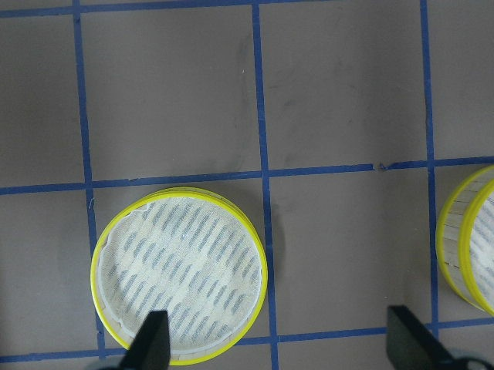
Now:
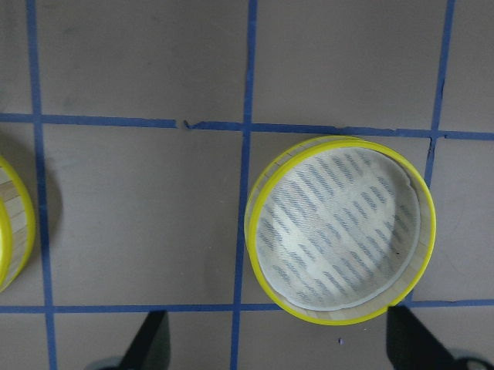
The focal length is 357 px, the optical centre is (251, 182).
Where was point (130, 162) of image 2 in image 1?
[338, 202]
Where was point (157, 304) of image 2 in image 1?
[366, 328]
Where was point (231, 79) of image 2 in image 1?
[416, 126]
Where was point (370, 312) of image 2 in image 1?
out of view
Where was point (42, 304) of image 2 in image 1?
[268, 334]
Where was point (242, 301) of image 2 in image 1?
[439, 320]
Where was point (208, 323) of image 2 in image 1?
hidden
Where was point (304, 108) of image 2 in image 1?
[476, 142]
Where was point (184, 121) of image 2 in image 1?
[380, 164]
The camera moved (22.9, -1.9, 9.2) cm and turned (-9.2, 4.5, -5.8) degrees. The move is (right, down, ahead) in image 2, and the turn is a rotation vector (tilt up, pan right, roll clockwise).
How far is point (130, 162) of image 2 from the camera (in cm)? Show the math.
Match in image 1: (338, 202)
Lens distortion: small
Without the rotation = (338, 202) rotated by (9.2, -4.5, 5.8) degrees = (309, 152)
Disparity in x = 309 - 130 = 179 px
Pixels from centre = 309 - 251 = 58 px
Depth = (focal length · move right - pixels from centre · move ahead) / disparity = (357 · 22.9 - 58 · 9.2) / 179 = (8175.3 - 533.6) / 179 = 7641.7 / 179 = 42.7 cm
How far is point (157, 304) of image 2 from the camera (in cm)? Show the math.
Match in image 1: (366, 328)
Lens distortion: small
Without the rotation = (366, 328) rotated by (9.2, -4.5, 5.8) degrees = (319, 271)
Disparity in x = 319 - 157 = 162 px
Pixels from centre = 319 - 251 = 68 px
Depth = (focal length · move right - pixels from centre · move ahead) / disparity = (357 · 22.9 - 68 · 9.2) / 162 = (8175.3 - 625.6) / 162 = 7549.7 / 162 = 46.6 cm
